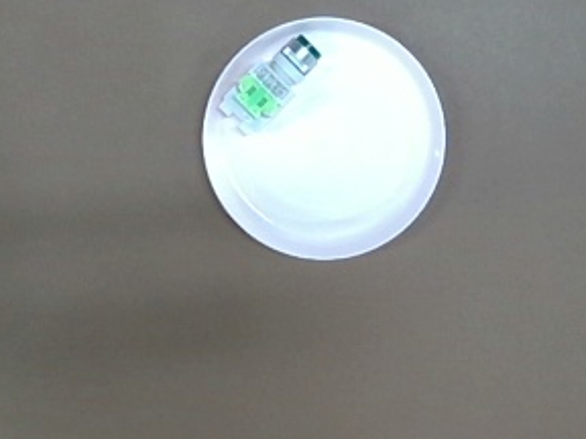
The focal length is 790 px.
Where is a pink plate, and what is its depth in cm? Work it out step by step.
Position in the image: (348, 177)
Endpoints: (270, 246), (378, 31)
Apparent size = √((378 − 270)² + (246 − 31)²) = 241 px
Physical size ≈ 18.4 cm
Distance from the camera = focal length × physical size ÷ apparent size = 790 × 18.4 ÷ 241 = 60.3 cm
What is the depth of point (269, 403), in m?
0.639
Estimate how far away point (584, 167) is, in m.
0.613
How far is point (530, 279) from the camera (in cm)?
62.3
